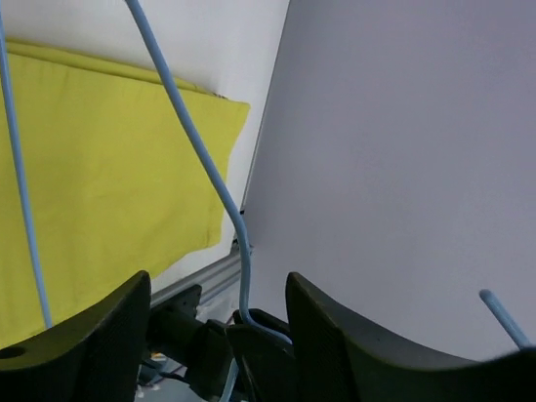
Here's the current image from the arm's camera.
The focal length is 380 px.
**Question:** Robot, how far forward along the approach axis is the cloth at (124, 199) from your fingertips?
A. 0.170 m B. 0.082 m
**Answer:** A

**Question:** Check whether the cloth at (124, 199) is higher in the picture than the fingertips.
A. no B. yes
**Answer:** B

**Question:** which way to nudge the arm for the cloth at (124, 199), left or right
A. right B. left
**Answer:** B

